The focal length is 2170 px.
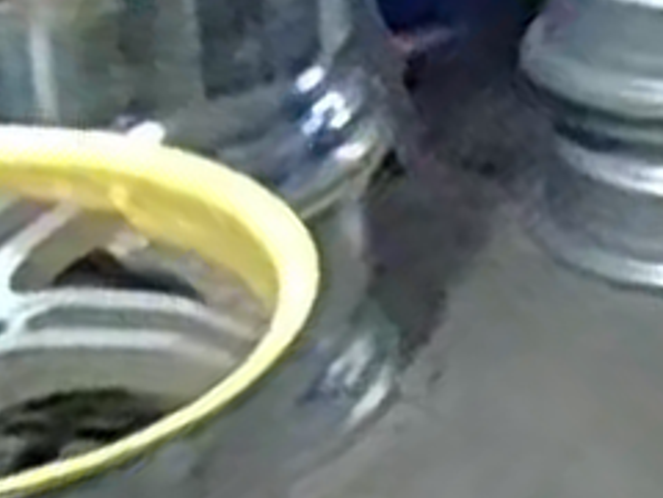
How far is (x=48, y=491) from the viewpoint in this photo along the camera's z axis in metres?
1.07

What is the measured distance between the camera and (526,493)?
5.499 feet

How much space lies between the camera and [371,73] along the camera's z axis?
1731mm

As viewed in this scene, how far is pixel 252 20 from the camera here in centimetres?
162.0

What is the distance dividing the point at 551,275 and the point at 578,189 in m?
0.09

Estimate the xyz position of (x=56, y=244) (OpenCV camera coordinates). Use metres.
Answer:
(-0.173, -0.002, 1.367)

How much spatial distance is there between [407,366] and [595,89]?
0.30m

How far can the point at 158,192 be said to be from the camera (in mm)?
1416

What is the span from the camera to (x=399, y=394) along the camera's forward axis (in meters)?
1.82

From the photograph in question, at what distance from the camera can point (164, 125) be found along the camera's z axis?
5.247ft

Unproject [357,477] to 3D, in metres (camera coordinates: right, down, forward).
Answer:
(0.021, 0.180, 1.708)

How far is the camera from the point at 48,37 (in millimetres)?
1597

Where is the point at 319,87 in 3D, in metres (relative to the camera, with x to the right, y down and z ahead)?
(-0.010, -0.128, 1.731)

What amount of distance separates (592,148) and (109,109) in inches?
20.25

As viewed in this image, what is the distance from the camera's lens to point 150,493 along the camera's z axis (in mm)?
1123
